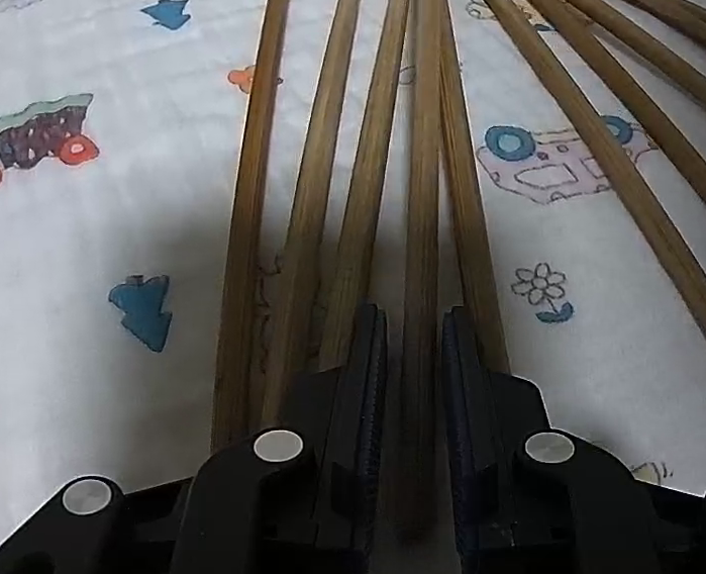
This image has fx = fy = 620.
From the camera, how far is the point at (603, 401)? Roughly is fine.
126mm
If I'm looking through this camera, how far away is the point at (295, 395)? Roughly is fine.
97mm
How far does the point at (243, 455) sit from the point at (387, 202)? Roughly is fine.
86mm
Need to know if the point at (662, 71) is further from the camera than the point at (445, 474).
yes
